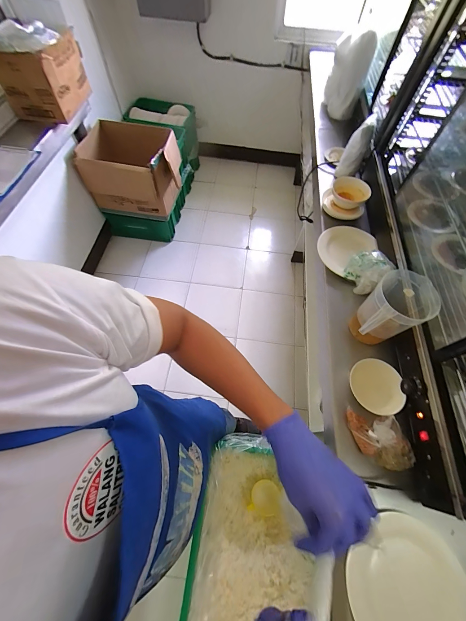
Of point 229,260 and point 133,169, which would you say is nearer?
point 133,169

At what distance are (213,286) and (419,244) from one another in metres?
1.210

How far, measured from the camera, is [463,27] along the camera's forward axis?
26.22 inches

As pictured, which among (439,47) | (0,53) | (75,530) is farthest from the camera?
(0,53)

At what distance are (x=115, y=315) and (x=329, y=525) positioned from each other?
13.24 inches

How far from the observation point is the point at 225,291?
5.792ft

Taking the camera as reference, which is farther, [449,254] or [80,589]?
[449,254]

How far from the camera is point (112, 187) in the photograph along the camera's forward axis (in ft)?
4.691

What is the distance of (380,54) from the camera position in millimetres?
1098

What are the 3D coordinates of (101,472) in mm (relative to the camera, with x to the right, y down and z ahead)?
(-114, 141, 217)

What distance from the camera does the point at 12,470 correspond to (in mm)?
163

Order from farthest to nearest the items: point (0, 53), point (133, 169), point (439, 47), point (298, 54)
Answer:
point (298, 54) > point (133, 169) > point (0, 53) > point (439, 47)

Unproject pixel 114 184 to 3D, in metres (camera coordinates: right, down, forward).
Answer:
(-0.672, -0.715, 1.409)

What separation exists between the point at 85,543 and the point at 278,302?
5.275ft

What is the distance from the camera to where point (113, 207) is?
1.588 metres

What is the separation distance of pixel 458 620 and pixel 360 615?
168 mm

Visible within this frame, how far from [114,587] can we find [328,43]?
8.295 ft

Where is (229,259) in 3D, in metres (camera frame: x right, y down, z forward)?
(-0.025, -0.382, 1.852)

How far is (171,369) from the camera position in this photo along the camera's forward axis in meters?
1.363

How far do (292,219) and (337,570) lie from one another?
87.81 inches

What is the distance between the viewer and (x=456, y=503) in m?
0.475

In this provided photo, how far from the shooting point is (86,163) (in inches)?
52.01

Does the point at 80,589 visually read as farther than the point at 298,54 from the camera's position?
No
